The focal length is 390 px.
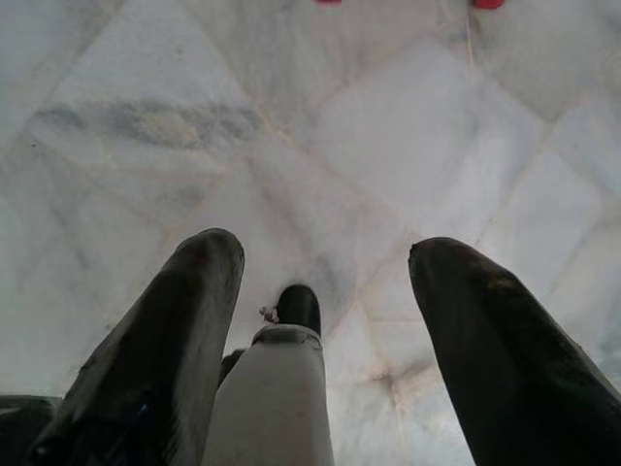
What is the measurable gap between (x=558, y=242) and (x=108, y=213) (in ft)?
2.566

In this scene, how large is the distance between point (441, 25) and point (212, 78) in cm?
41.1

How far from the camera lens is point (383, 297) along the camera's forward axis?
26.18 inches

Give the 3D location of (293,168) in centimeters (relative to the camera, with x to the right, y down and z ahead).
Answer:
(-2.4, -9.2, 67.7)

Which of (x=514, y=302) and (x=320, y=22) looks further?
(x=320, y=22)

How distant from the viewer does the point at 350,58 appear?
0.682 meters

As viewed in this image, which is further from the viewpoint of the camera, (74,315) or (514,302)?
(74,315)

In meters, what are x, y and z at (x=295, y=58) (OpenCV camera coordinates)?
(-0.021, -0.284, 0.684)

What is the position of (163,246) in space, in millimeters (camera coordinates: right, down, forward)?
(-249, 42, 678)

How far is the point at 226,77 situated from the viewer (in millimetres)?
686

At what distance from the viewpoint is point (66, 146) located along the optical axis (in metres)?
0.690

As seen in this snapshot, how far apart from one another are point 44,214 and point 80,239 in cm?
7.8

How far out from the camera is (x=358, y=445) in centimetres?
65.8

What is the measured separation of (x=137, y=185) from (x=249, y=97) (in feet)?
0.817

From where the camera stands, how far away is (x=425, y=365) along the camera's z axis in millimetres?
661

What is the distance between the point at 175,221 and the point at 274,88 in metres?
0.287

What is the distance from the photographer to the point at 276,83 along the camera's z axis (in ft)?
2.242

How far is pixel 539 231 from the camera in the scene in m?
0.671

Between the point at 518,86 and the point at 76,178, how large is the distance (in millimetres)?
788

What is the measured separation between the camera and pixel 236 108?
0.684 metres
